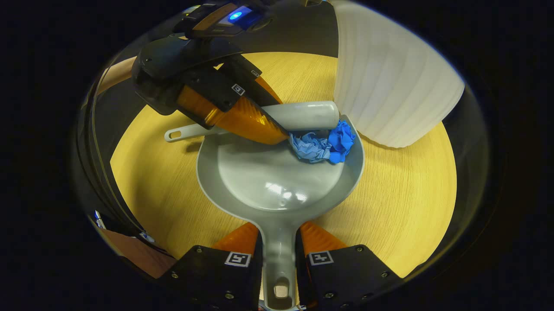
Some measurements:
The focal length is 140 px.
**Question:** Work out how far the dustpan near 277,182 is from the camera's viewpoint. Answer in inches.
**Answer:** 6.6

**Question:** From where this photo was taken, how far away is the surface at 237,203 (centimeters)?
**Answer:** 15.8

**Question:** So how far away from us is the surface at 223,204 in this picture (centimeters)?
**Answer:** 14.0

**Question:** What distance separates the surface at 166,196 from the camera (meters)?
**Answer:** 0.216

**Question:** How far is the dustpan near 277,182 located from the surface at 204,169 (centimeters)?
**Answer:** 9.2

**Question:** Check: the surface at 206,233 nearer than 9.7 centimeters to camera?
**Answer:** nope

